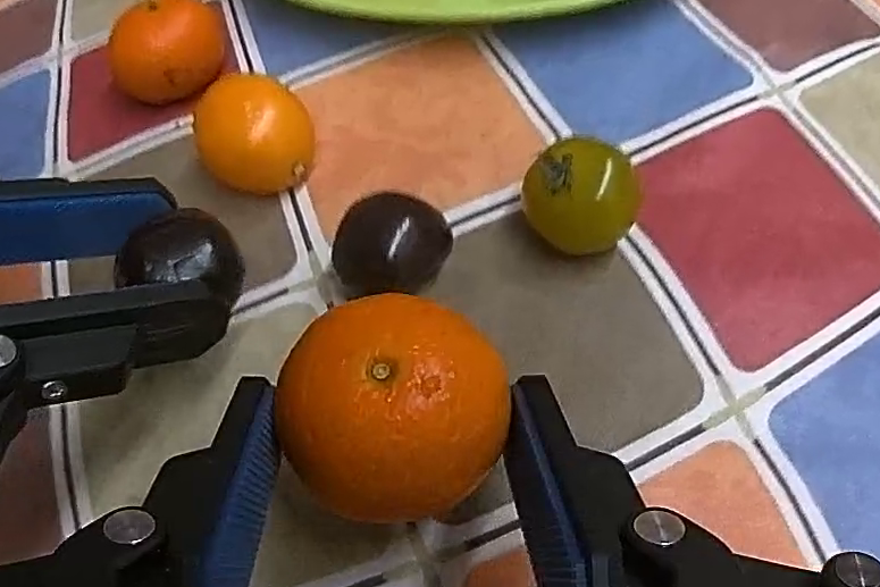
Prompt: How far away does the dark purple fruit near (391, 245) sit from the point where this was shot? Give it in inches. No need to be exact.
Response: It's 6 inches away.

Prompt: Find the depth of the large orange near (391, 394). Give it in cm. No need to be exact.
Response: The depth is 10 centimetres.

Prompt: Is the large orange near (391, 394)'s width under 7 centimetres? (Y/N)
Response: Y.

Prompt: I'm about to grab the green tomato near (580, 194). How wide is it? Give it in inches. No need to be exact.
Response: My estimate is 1 inch.

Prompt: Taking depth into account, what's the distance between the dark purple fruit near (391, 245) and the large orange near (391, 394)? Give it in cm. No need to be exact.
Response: Close to 6 centimetres.

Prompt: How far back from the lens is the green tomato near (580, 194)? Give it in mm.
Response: I'd say 155 millimetres.

